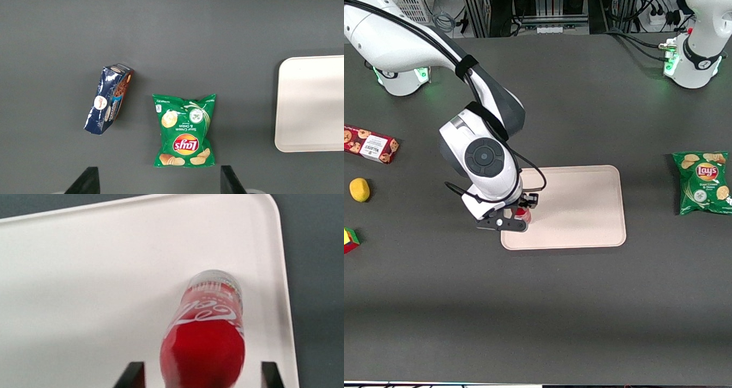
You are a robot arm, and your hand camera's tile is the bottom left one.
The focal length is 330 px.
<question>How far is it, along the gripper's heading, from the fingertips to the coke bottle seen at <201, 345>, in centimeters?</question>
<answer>1.3 centimeters</answer>
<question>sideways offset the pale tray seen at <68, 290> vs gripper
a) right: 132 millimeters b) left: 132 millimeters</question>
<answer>b) left: 132 millimeters</answer>
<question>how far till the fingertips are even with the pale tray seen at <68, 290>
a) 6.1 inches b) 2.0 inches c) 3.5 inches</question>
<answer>a) 6.1 inches</answer>
